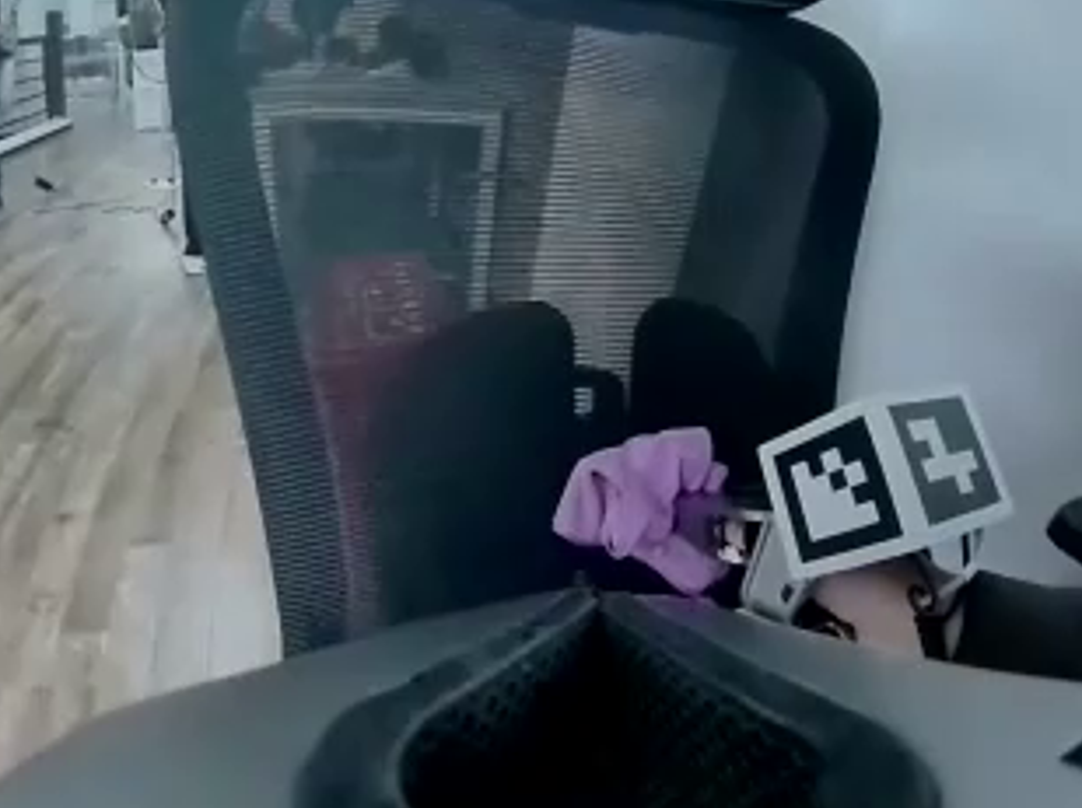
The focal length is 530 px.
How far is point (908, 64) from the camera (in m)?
0.460
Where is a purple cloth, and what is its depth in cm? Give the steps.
Location: (618, 498)
Opposite edges: (631, 557), (690, 426)
Span in the image = sqrt((690 - 631)**2 + (557 - 426)**2) = 144 px
Actual span ~ 10.0 cm
Depth = focal length * actual span / span in the image = 530 * 10.0 / 144 = 36.8 cm
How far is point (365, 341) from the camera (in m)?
0.295
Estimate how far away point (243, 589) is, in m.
0.842
